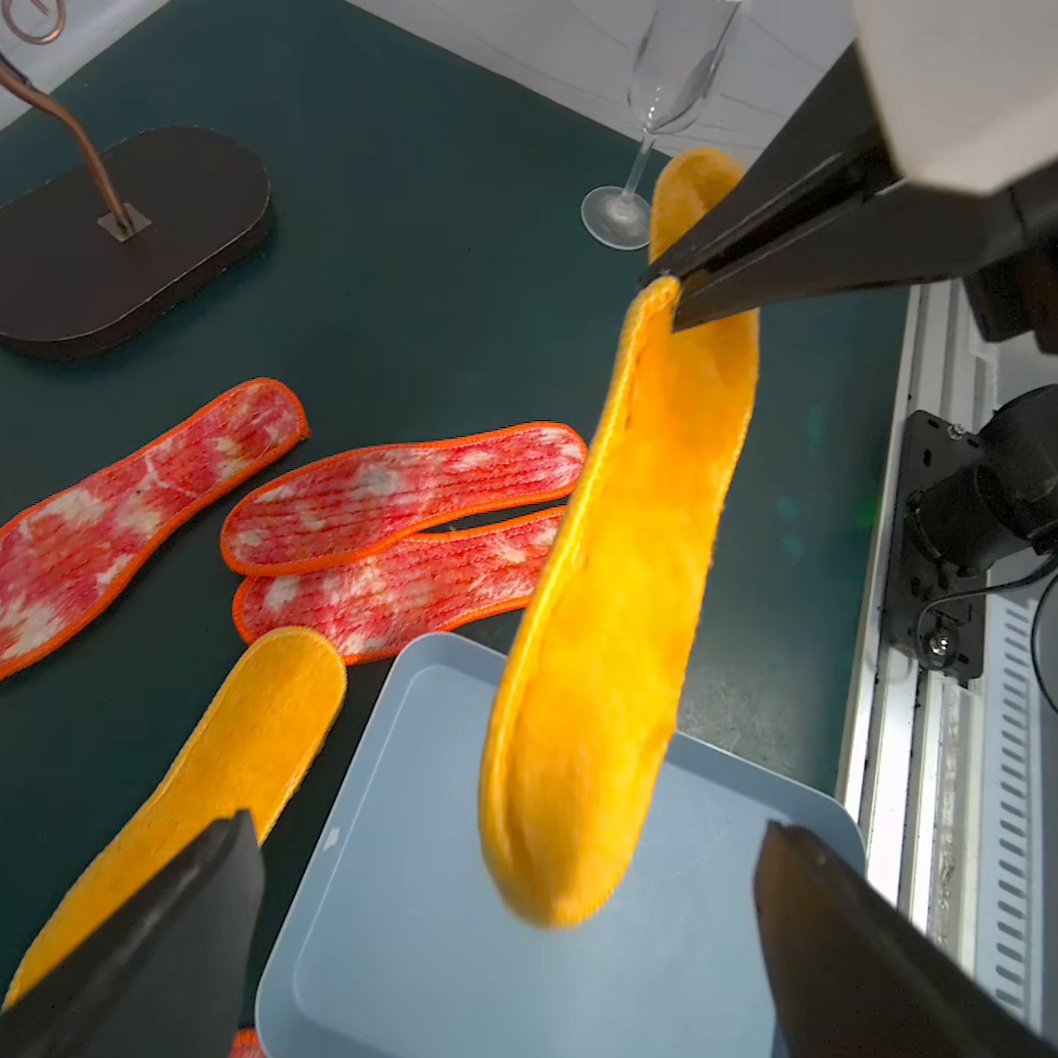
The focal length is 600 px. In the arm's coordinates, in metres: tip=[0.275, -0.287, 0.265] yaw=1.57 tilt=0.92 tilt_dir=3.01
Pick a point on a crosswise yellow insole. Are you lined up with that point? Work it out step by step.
Crosswise yellow insole: at (583, 717)
Spot straight below the gripper: (485, 852)
Gap right in the image ≈ 0.023 m
Gap up in the image ≈ 0.025 m
Image right, in the arm's axes = (cos(yaw), sin(yaw)) = (cos(1.57), sin(1.57)) = (0.001, 1.000)
Image up, in the arm's axes = (-sin(yaw), cos(yaw)) = (-1.000, 0.001)
Move = gap right × image right + gap up × image up = 0.023 × (0.001, 1.000) + 0.025 × (-1.000, 0.001) = (-0.025, 0.023) m
New position = tip + move = (0.275, -0.287) + (-0.025, 0.023) = (0.250, -0.264) m
Length of the move = √((-0.025)² + 0.023²) = 0.034 m
Lined up (within 0.02 m)? 0.034 ≥ 0.02, so no
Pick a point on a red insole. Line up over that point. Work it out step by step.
Red insole: at (332, 511)
Spot straight below the gripper: (485, 852)
Gap right in the image ≈ -0.069 m
Gap up in the image ≈ 0.168 m
Image right, in the arm's axes = (cos(yaw), sin(yaw)) = (cos(1.57), sin(1.57)) = (0.001, 1.000)
Image up, in the arm's axes = (-sin(yaw), cos(yaw)) = (-1.000, 0.001)
Move = gap right × image right + gap up × image up = -0.069 × (0.001, 1.000) + 0.168 × (-1.000, 0.001) = (-0.168, -0.069) m
New position = tip + move = (0.275, -0.287) + (-0.168, -0.069) = (0.107, -0.356) m
Length of the move = √((-0.168)² + (-0.069)²) = 0.182 m
Lined up before the move (within 0.02 m)? 0.182 ≥ 0.02, so no
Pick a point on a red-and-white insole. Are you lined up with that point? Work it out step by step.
Red-and-white insole: at (64, 556)
Spot straight below the gripper: (485, 852)
Gap right in the image ≈ -0.211 m
Gap up in the image ≈ 0.132 m
Image right, in the arm's axes = (cos(yaw), sin(yaw)) = (cos(1.57), sin(1.57)) = (0.001, 1.000)
Image up, in the arm's axes = (-sin(yaw), cos(yaw)) = (-1.000, 0.001)
Move = gap right × image right + gap up × image up = -0.211 × (0.001, 1.000) + 0.132 × (-1.000, 0.001) = (-0.132, -0.211) m
New position = tip + move = (0.275, -0.287) + (-0.132, -0.211) = (0.143, -0.498) m
Length of the move = √((-0.132)² + (-0.211)²) = 0.249 m
Lined up (within 0.02 m)? 0.249 ≥ 0.02, so no
